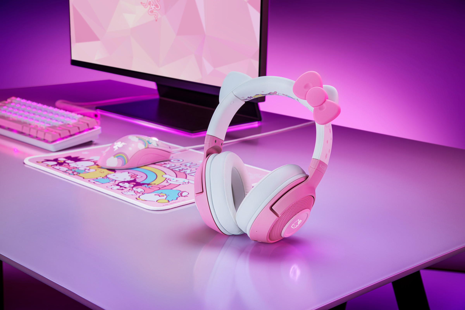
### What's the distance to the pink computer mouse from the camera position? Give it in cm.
The pink computer mouse sits about 105.1 cm away.

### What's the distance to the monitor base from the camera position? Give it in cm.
The monitor base sits about 144.8 cm away.

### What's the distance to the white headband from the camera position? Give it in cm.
The white headband sits about 84.5 cm away.

